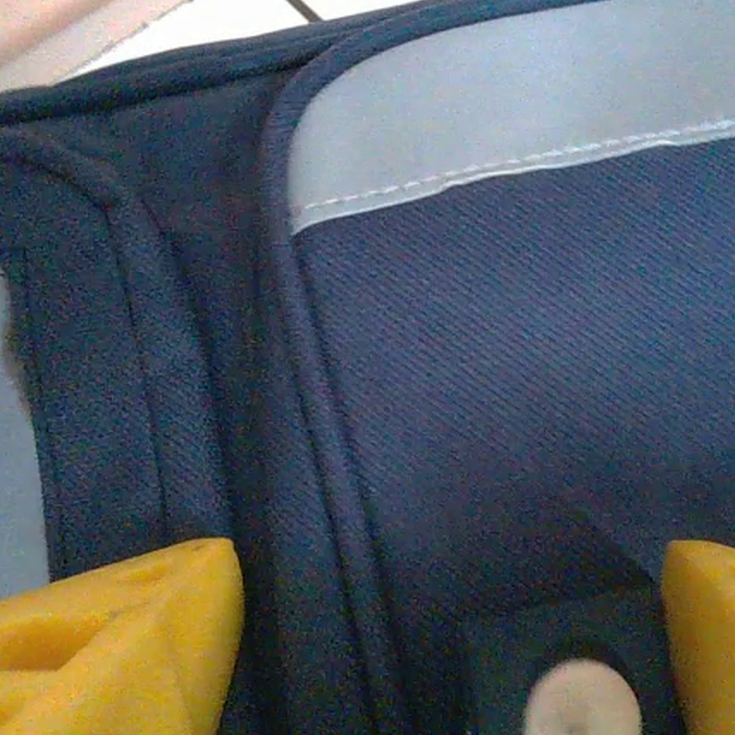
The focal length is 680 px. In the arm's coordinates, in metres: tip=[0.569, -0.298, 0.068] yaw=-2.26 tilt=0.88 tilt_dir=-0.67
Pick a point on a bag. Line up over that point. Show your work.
Bag: at (457, 303)
Going straight down, the gripper lands at: (446, 573)
Gap right in the picture: about 0.002 m
Gap up in the picture: about 0.037 m
Picture right, in the arm's axes = (cos(yaw), sin(yaw)) = (cos(-2.26), sin(-2.26)) = (-0.636, -0.772)
Picture up, in the arm's axes = (-sin(yaw), cos(yaw)) = (0.772, -0.636)
Move = gap right * picture right + gap up * picture up = 0.002 * (-0.636, -0.772) + 0.037 * (0.772, -0.636) = (0.027, -0.025) m
Target = tip + move = (0.569, -0.298) + (0.027, -0.025) = (0.596, -0.323) m
Distance to move = sqrt(0.027^2 + (-0.025)^2) = 0.037 m
Lined up before moving (within 0.02 m)? 0.037 >= 0.02, so no
